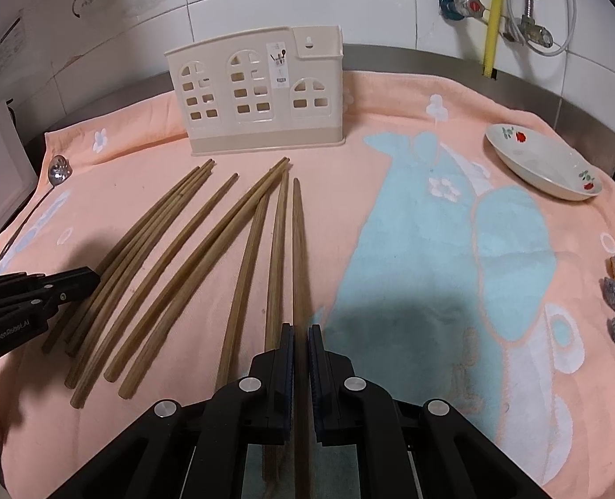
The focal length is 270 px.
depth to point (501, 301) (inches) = 5.4
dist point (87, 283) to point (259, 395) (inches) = 6.8
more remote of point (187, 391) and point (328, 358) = point (187, 391)
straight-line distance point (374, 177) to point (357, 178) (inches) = 0.7
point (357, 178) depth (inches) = 9.5
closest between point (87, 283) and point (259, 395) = point (259, 395)
